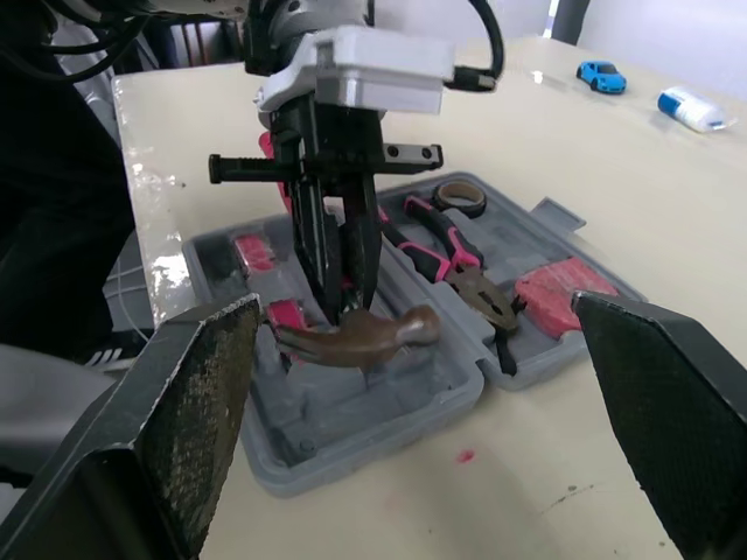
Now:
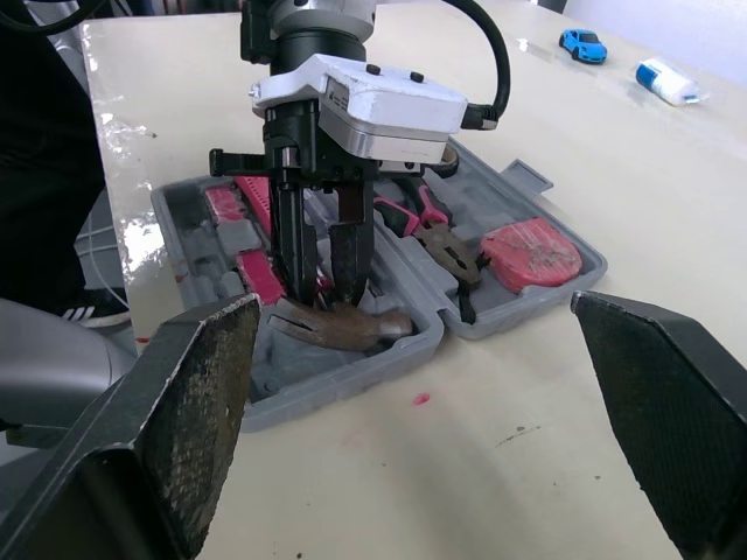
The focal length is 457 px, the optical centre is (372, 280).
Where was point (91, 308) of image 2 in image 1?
[119, 350]
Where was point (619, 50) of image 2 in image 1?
[638, 80]
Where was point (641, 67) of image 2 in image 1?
[662, 95]
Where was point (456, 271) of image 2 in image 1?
[492, 317]
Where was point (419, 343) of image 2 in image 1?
[459, 398]
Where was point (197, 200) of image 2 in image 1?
[227, 250]
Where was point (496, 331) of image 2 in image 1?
[538, 380]
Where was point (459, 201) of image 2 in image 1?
[489, 242]
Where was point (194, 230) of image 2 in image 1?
[224, 280]
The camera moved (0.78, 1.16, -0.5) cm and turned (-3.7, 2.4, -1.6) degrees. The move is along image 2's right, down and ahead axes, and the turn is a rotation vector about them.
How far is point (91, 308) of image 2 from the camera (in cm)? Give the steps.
Same point in image 1: (119, 350)
Lens distortion: small
With the camera's turn undone = (119, 350) rotated by (3.7, -2.4, 1.6) degrees = (94, 314)
Shift in y = 314 − 308 = 6 px, too small to triangulate
Depth ≈ 102.4 cm
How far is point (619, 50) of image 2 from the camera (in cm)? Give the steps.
Same point in image 1: (638, 80)
Lens distortion: small
With the camera's turn undone = (638, 80) rotated by (3.7, -2.4, 1.6) degrees = (626, 56)
Shift in x = 626 − 619 = 7 px, too small to triangulate
Depth ≈ 63.8 cm
